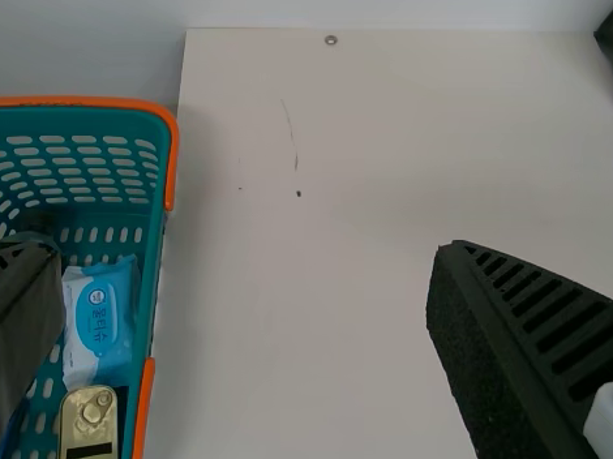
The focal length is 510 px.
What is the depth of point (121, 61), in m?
0.65
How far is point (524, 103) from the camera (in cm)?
55.4
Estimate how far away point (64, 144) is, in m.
0.54
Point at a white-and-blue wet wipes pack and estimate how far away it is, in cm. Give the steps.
Location: (99, 291)
Opposite edges: (101, 264), (101, 384)
Span in the image = 384 - 264 = 120 px
True span ≈ 13.2 cm
Depth = focal length · true span / span in the image = 510 · 13.2 / 120 = 56.1 cm
